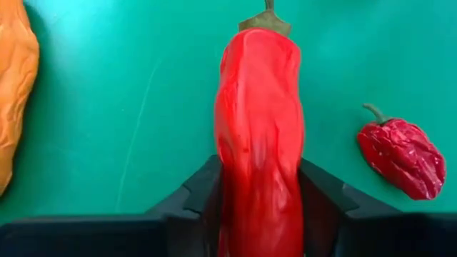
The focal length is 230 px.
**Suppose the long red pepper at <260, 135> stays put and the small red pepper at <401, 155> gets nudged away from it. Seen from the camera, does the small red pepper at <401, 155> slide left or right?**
Right

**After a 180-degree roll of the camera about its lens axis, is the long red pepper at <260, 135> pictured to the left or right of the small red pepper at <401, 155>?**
Right

